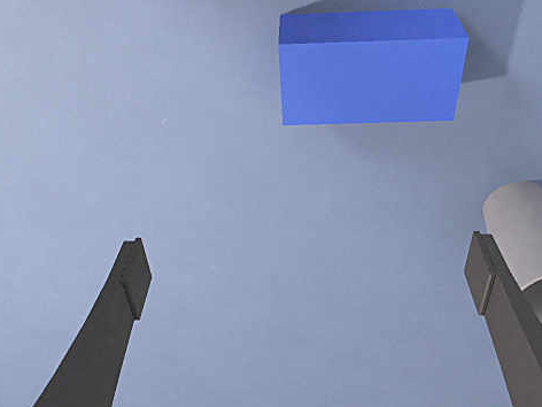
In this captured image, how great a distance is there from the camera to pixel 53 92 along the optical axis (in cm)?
40.4

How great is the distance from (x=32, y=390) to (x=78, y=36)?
48.9cm

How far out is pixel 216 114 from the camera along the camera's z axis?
1.345 feet

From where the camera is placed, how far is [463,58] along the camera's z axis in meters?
0.32

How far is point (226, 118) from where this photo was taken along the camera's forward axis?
1.353 ft

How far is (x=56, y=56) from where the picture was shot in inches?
15.16

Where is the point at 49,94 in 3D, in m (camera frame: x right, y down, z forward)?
(-0.163, -0.080, 0.405)

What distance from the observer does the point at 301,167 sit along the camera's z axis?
43.9 centimetres

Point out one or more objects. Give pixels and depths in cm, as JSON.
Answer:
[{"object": "block", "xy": [370, 66], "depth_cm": 33.0}]

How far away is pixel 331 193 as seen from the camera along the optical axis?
45.6cm

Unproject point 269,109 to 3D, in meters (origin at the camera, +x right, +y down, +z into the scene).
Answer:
(-0.001, -0.070, 0.406)

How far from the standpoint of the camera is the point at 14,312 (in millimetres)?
576

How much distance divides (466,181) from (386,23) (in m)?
0.17
